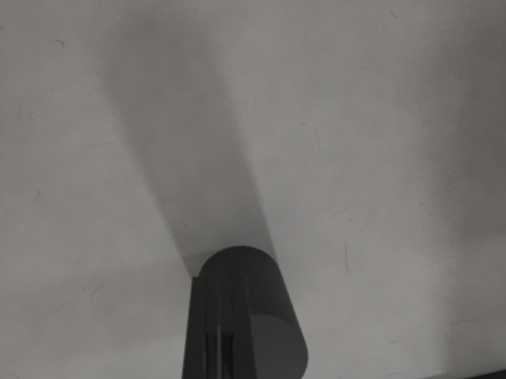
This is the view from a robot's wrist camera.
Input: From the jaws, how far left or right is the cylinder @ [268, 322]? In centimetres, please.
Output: 1.9 centimetres to the right
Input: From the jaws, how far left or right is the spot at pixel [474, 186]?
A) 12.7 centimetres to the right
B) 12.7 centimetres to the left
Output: A
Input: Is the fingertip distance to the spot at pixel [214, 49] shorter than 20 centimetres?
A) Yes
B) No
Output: A
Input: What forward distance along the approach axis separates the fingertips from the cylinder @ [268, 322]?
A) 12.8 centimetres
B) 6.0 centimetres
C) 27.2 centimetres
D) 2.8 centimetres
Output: B
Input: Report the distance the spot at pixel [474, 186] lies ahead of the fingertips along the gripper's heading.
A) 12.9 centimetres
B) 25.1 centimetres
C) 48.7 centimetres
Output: A
